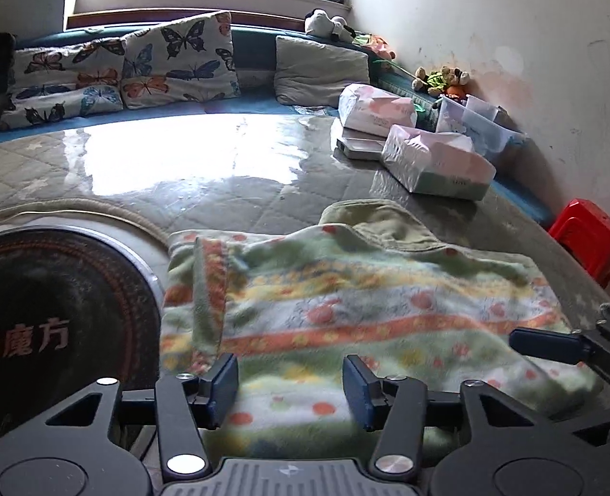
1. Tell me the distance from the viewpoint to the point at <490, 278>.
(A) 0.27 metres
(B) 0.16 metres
A
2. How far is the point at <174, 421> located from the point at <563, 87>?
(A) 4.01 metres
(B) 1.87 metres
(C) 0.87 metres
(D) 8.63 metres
B
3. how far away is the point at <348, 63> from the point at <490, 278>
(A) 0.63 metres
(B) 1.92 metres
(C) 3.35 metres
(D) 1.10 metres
B
